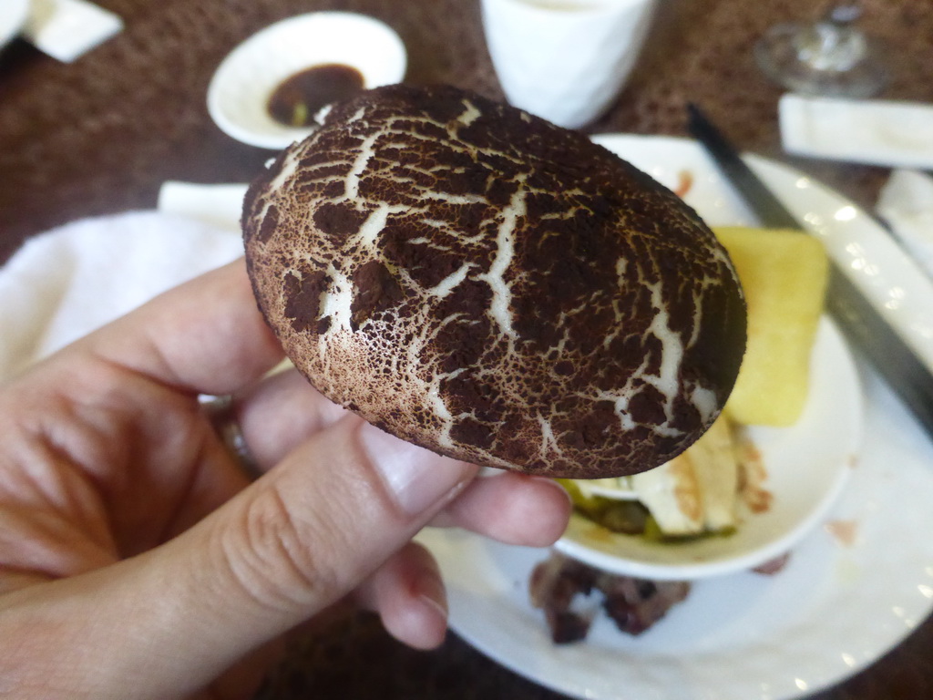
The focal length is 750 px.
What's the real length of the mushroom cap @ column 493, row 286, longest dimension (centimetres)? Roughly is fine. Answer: Around 8 centimetres, longest side.
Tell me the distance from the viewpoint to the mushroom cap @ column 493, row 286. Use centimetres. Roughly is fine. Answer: 11 centimetres, roughly.
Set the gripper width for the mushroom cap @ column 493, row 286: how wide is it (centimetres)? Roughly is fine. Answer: Something like 5 centimetres.
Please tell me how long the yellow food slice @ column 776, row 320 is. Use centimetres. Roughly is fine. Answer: Maybe 5 centimetres.
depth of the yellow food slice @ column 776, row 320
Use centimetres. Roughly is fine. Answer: Approximately 18 centimetres.
